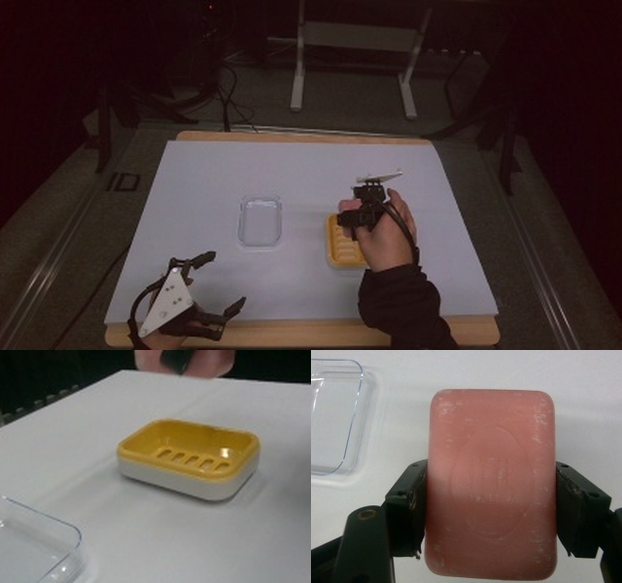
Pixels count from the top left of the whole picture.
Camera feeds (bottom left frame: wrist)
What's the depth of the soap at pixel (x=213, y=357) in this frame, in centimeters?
30.2cm.
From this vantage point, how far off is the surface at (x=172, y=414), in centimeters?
54.0cm.
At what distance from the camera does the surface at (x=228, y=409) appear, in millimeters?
Roughly 537mm from the viewpoint.
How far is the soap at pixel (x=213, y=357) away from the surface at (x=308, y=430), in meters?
Around 0.211m, point to point.
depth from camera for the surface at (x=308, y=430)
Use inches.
Depth: 17.9in.
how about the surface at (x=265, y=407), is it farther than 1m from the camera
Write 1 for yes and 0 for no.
0
